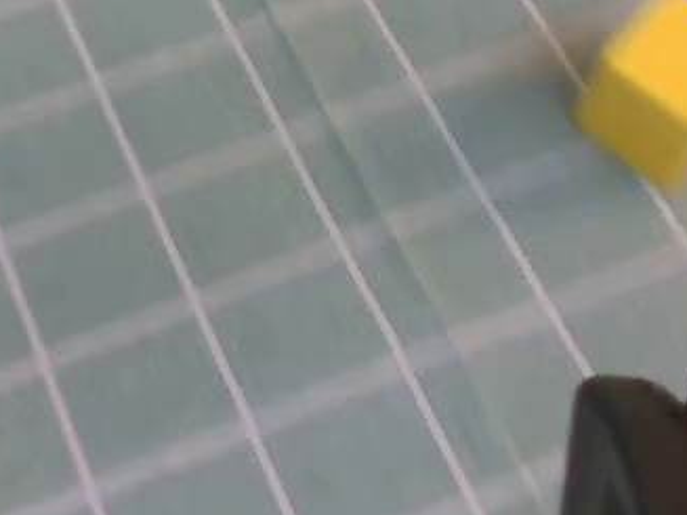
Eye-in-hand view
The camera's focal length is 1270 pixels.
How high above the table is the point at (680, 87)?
37 mm.
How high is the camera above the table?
360 mm.
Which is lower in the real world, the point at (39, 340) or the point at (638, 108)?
The point at (39, 340).
